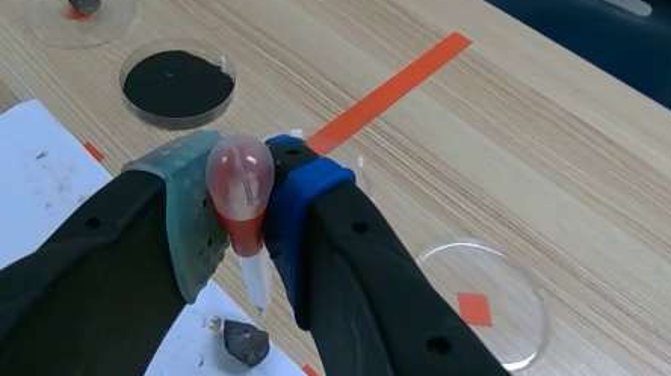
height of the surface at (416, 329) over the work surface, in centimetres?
28.2 cm
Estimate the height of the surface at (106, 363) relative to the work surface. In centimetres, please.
26.1 cm
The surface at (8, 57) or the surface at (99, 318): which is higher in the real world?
the surface at (99, 318)
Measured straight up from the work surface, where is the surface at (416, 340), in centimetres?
28.3 cm
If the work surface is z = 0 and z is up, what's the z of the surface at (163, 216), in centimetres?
26.1 cm
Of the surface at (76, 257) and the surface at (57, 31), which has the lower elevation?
the surface at (57, 31)
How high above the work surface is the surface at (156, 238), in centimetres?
26.0 cm
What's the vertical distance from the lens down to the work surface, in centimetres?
34.6 cm
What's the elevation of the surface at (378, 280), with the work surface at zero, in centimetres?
27.7 cm
